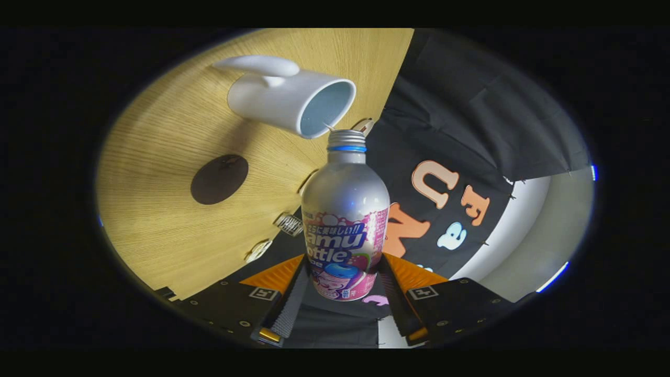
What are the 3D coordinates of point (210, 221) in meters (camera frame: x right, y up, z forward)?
(-0.225, -0.051, 0.232)

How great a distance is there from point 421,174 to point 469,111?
0.490 meters

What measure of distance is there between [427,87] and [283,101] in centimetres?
74.4

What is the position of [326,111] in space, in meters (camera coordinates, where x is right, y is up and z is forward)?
(-0.013, 0.097, 0.155)

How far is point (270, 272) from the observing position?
0.104m

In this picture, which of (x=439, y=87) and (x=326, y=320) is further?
(x=326, y=320)

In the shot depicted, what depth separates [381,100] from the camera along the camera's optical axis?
0.607 metres

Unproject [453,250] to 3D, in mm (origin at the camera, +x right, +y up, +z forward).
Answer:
(706, -390, 847)

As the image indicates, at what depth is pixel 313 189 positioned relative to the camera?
4.21 inches

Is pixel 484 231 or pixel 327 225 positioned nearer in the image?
pixel 327 225

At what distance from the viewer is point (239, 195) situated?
276 mm

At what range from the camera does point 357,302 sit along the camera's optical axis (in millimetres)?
852

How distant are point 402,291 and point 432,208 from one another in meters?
0.921

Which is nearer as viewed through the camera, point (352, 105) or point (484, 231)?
point (352, 105)

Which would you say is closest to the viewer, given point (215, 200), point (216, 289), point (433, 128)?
point (216, 289)

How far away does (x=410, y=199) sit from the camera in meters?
0.877

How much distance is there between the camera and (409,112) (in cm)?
72.9

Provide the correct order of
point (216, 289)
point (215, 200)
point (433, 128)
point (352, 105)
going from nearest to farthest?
point (216, 289)
point (215, 200)
point (352, 105)
point (433, 128)

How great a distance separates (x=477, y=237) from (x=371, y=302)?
2.736ft

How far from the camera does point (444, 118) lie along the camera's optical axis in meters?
0.640

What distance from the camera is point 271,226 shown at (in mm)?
625

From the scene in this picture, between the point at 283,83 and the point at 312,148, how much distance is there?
13.10 inches

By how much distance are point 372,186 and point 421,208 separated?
2.892 feet
